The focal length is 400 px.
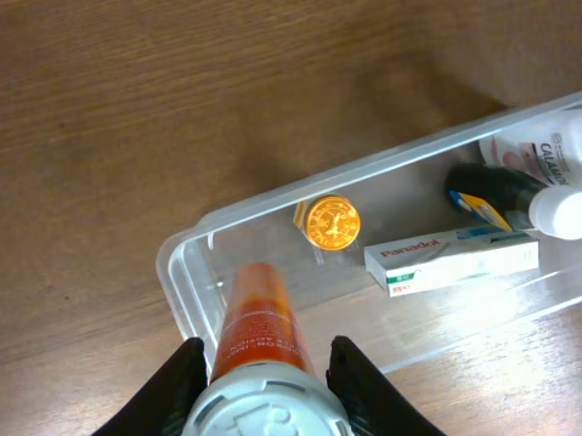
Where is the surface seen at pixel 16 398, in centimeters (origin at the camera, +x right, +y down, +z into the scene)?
(-24.4, 16.1, 33.6)

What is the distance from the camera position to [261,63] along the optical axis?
30.7cm

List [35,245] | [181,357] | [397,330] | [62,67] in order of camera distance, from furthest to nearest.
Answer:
[397,330] > [35,245] > [62,67] > [181,357]

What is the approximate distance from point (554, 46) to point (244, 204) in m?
0.288

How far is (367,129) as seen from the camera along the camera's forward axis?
0.328 metres

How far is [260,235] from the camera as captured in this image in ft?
1.096

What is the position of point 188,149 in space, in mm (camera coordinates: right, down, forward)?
(-82, -54, 313)

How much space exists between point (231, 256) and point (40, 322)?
0.173m

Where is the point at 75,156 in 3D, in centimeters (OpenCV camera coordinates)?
(-17.0, -4.9, 30.3)

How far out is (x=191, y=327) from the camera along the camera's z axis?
0.250 meters

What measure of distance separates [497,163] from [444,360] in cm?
19.2

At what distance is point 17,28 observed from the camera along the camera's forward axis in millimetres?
281

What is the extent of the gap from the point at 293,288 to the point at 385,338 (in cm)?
10.1

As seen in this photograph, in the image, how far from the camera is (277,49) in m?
0.307

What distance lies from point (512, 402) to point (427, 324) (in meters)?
0.132

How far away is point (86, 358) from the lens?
1.105 ft

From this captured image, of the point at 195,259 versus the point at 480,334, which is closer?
the point at 195,259

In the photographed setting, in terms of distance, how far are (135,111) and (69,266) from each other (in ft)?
0.461

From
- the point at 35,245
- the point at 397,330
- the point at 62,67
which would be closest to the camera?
the point at 62,67

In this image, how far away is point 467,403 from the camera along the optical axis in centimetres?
39.5

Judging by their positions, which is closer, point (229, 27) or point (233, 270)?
point (229, 27)

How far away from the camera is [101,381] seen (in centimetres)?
34.3

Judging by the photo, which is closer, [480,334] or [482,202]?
[482,202]
